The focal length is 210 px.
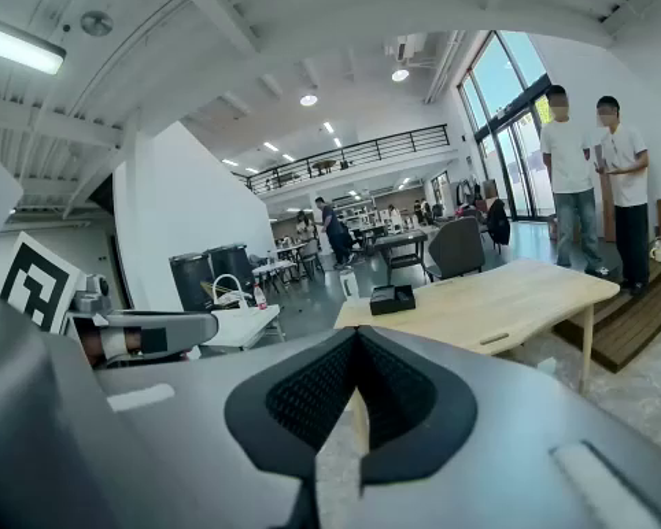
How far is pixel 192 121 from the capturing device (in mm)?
5848

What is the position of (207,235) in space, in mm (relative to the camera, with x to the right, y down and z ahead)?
(-2083, -440, 3330)

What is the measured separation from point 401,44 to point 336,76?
2.665m

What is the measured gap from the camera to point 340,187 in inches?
256.26

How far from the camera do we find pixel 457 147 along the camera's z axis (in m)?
5.024

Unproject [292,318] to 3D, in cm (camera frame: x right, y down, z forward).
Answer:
(-46.7, 66.8, 260.0)

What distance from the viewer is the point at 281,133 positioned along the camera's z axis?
6303 millimetres

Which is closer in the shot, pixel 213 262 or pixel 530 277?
pixel 530 277

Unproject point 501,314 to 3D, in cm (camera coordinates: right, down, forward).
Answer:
(71.9, 24.5, 72.6)

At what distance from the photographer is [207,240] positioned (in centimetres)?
331.1

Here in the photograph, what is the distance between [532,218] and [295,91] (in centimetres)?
791.5

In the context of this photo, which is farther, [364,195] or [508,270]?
[364,195]

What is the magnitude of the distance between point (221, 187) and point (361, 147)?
14.883 ft

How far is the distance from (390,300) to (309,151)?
702.6cm

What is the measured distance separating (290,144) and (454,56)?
5.807 meters

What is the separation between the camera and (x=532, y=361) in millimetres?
948

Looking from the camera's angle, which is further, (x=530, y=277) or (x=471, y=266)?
(x=471, y=266)

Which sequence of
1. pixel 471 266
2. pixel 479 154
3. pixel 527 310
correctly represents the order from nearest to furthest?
pixel 527 310 < pixel 471 266 < pixel 479 154

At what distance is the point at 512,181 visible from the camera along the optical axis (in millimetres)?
3560

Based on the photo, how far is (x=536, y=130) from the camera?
219.2cm

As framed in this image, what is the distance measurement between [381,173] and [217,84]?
559.3 cm

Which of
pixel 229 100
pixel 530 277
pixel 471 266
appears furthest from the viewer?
pixel 229 100

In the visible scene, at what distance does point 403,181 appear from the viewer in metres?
6.349
